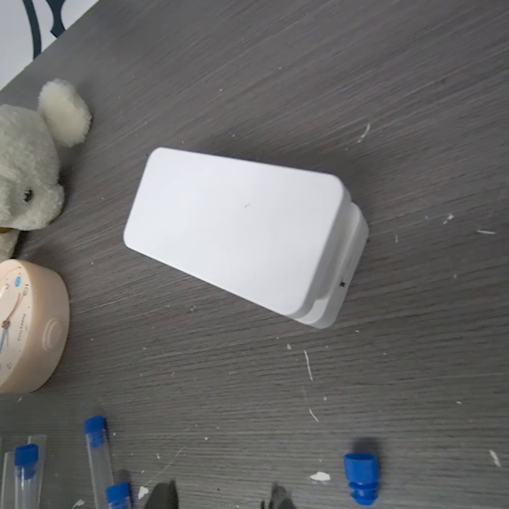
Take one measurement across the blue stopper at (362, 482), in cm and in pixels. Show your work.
Physical span ≈ 2.4 cm
Edges: (360, 454), (364, 505)
Apparent span = √((364 − 360)² + (505 − 454)²) = 51 px
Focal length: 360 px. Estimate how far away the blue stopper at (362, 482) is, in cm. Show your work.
Depth = focal length × physical span ÷ apparent span = 360 × 2.4 ÷ 51 = 16.9 cm
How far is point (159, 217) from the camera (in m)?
0.231
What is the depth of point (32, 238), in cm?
42.9
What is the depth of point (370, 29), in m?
0.237
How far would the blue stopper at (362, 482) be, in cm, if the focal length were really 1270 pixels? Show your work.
Depth = focal length × physical span ÷ apparent span = 1270 × 2.4 ÷ 51 = 59.8 cm
